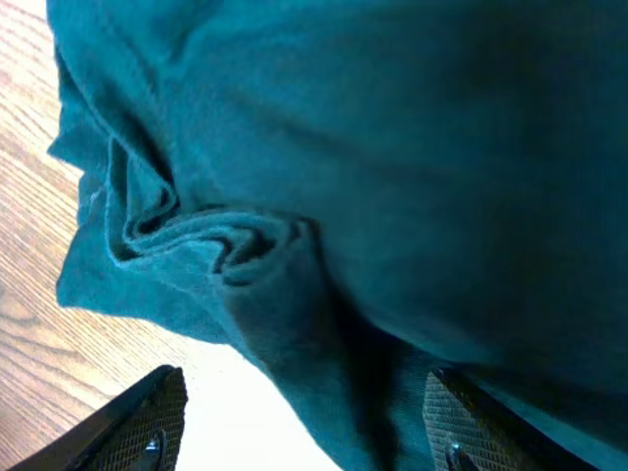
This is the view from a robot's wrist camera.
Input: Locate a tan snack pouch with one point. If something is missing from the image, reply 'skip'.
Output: skip
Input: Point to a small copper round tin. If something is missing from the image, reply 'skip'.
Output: skip
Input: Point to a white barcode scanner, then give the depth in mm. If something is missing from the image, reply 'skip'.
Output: skip
